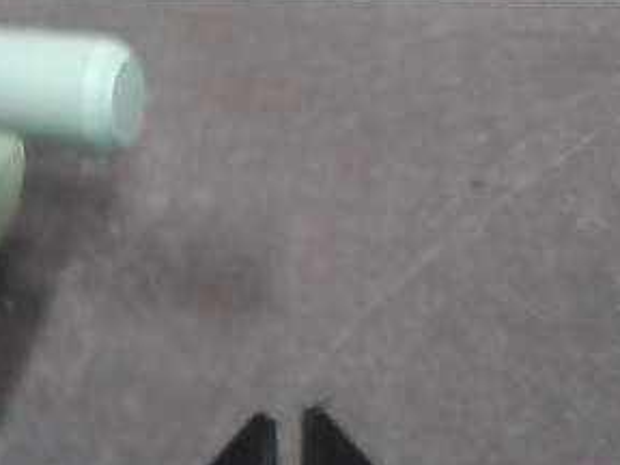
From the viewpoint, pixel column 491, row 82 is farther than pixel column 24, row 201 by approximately 5 in.
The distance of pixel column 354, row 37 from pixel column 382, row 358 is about 13 in.
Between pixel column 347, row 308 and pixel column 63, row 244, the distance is 5 in.
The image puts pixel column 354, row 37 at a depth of 25 in.
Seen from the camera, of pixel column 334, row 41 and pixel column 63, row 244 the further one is pixel column 334, row 41.
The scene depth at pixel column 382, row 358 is 14 in.
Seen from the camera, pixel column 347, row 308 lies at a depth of 15 in.
